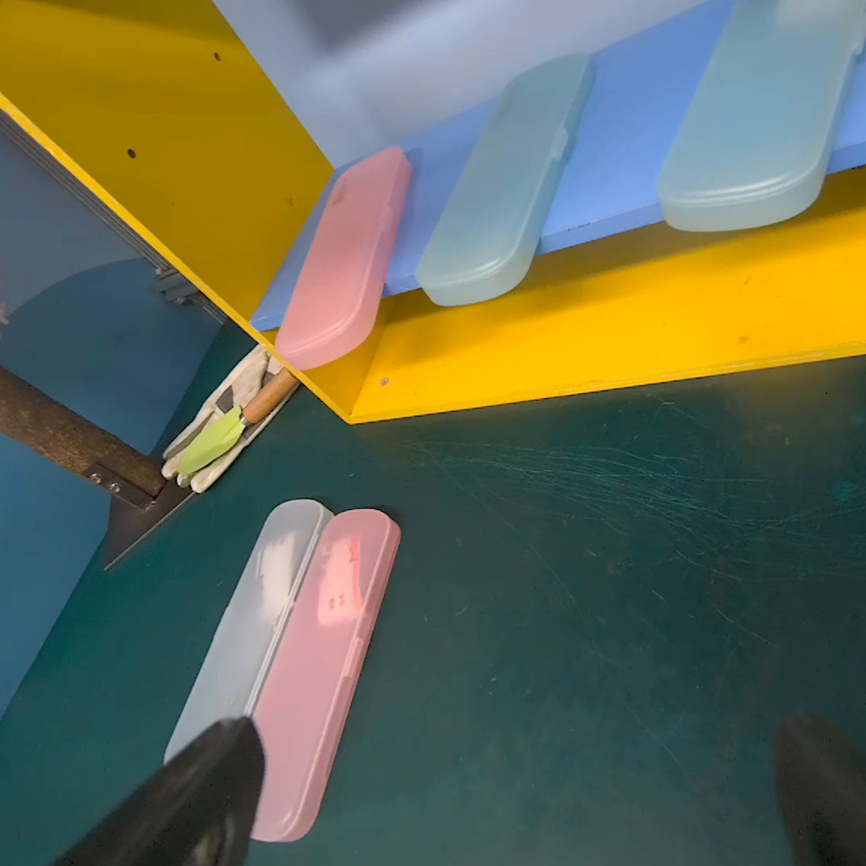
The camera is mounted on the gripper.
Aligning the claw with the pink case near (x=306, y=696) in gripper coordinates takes 15.1 centimetres left and 24.3 centimetres down.
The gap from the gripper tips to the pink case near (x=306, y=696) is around 35.8 centimetres.
